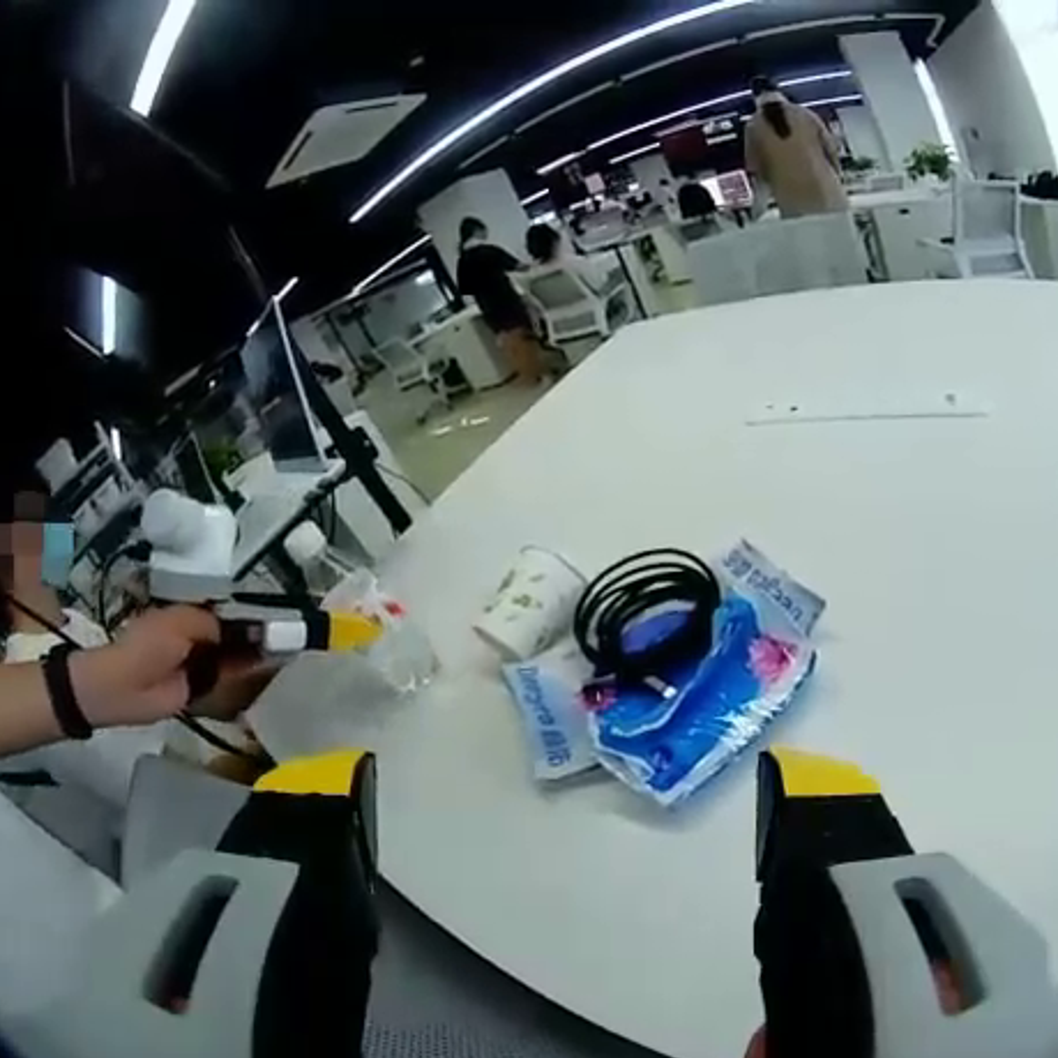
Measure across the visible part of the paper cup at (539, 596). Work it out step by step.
Physical size ≈ 8.6 cm
Endpoints: (504, 655), (563, 559)
Size in pixels = √((563 - 504)² + (655 - 559)²) = 113 px
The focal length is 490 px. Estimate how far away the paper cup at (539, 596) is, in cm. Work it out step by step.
Depth = focal length · physical size / size in pixels = 490 · 8.6 / 113 = 37.3 cm
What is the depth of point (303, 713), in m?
0.456
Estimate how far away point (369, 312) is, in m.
4.684
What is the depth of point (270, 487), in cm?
75.1
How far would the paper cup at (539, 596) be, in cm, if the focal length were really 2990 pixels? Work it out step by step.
Depth = focal length · physical size / size in pixels = 2990 · 8.6 / 113 = 227.6 cm
